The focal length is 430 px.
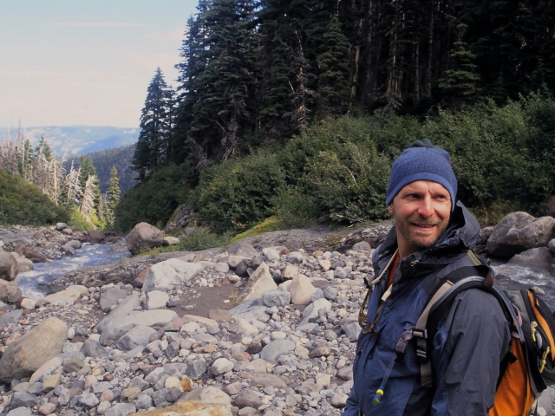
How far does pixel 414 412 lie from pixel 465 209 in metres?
0.79

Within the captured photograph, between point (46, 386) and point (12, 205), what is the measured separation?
92.4 ft

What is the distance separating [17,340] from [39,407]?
1.60 metres

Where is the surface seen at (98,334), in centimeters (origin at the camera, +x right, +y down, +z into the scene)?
(-266, 188, 645)

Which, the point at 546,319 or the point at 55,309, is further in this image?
the point at 55,309

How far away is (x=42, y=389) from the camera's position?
4.88m

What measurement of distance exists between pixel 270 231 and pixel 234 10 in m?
22.3

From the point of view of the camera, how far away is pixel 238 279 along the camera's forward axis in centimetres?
845

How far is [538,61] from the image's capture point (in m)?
16.3

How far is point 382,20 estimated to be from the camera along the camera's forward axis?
24688 millimetres

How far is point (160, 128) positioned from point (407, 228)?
133 feet

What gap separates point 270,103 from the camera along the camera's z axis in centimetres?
2467

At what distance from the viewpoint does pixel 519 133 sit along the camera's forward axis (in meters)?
11.8

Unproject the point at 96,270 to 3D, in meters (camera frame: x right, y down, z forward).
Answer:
(-4.61, 1.60, 11.08)

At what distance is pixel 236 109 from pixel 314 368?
23846mm

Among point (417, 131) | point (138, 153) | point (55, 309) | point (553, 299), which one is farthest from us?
point (138, 153)

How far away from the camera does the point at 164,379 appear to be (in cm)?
447

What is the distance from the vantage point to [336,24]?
22766 millimetres

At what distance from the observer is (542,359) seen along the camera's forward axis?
1448mm

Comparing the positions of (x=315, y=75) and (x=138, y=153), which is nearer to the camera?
(x=315, y=75)

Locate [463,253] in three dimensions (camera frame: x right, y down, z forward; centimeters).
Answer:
(70, 17, 164)

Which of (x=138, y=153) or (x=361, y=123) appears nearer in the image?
(x=361, y=123)

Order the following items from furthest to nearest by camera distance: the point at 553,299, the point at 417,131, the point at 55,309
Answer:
the point at 417,131 → the point at 55,309 → the point at 553,299
